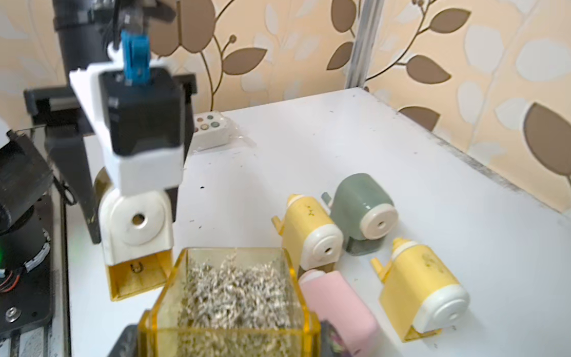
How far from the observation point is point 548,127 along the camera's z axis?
60.3 cm

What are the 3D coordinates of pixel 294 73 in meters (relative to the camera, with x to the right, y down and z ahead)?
(0.018, -0.238, 0.834)

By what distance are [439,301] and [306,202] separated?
0.15 meters

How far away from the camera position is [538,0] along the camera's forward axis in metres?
0.57

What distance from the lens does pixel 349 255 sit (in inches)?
18.75

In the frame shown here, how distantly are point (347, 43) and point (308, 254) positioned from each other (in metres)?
0.62

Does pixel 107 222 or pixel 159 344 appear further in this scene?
pixel 107 222

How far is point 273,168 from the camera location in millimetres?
596

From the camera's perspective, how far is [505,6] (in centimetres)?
60.1

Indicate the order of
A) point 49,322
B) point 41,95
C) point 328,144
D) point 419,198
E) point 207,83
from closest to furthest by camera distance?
point 41,95
point 49,322
point 419,198
point 328,144
point 207,83

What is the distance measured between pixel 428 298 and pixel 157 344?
325 mm

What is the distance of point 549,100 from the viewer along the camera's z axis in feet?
1.94

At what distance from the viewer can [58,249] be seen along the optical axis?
0.41m

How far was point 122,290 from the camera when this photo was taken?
236mm

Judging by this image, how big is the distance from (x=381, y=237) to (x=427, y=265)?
112mm

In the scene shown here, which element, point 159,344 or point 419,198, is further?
point 419,198

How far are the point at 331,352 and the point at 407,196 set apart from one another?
0.52 metres

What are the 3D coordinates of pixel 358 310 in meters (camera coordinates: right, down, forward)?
(0.061, 0.107, 0.328)

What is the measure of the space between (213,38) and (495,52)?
0.50 meters

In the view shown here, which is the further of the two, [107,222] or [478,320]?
[478,320]

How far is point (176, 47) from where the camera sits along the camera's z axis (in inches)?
25.84

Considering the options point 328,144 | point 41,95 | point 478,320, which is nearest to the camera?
point 41,95

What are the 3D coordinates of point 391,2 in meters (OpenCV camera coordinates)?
(0.221, -0.356, 0.769)
